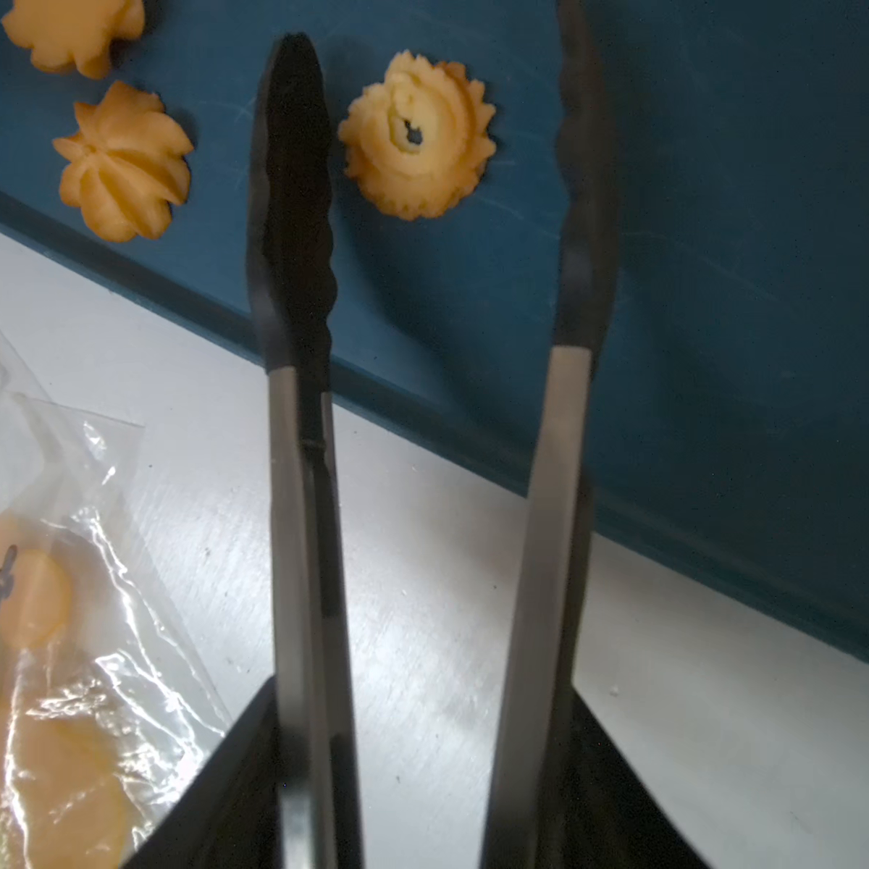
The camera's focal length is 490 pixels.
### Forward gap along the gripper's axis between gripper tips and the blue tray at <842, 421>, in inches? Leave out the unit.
2.1

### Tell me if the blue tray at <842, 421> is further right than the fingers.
yes

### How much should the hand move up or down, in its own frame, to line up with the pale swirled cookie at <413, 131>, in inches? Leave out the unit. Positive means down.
-3.8

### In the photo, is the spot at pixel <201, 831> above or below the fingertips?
below

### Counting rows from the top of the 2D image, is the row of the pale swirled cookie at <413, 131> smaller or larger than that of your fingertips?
smaller

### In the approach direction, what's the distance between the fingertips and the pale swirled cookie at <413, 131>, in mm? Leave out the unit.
93

